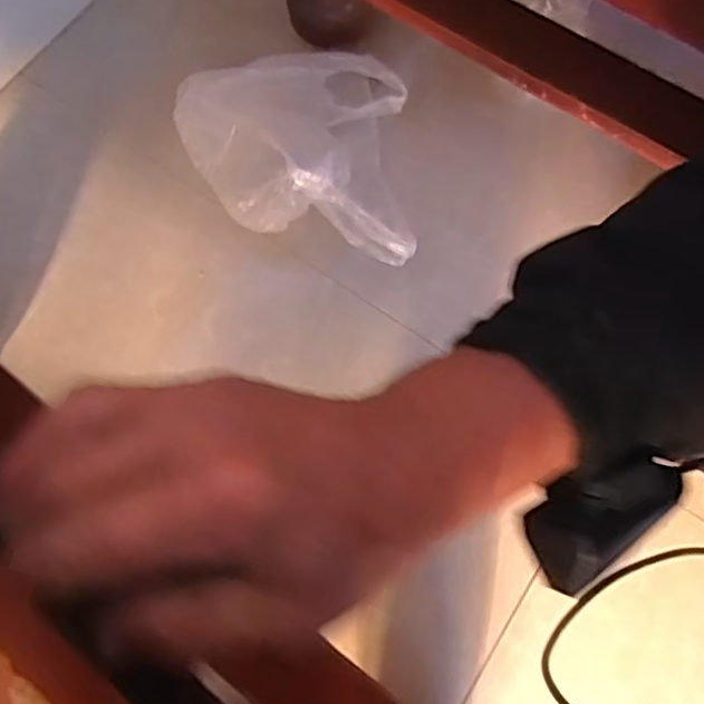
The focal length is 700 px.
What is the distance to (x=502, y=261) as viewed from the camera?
74.9 centimetres

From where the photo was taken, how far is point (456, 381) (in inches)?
10.12

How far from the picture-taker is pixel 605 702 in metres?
0.63

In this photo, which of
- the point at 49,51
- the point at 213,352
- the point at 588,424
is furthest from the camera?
the point at 49,51

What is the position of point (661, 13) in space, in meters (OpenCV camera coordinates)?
(0.245, -0.268, 0.537)

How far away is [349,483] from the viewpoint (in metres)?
0.22

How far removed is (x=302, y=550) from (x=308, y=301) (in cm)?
54.4

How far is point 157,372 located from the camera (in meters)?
0.72

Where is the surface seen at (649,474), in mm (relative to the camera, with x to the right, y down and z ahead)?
(113, 46, 274)

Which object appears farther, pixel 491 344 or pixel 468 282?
pixel 468 282

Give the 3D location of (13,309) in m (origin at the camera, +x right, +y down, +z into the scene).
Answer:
(-0.357, -0.045, 0.726)

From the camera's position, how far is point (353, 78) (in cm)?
73.6

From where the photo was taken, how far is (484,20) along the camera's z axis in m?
0.62

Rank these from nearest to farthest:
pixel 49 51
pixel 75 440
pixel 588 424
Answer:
1. pixel 75 440
2. pixel 588 424
3. pixel 49 51

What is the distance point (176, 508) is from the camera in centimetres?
20.0

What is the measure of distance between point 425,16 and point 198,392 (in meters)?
0.53

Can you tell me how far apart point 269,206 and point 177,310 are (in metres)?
0.16

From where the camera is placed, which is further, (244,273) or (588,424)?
(244,273)

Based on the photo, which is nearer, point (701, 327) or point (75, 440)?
point (75, 440)

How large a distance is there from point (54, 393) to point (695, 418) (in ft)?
1.99

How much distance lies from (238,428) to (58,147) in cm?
68.6

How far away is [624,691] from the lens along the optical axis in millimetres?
635

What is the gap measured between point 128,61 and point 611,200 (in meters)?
0.60
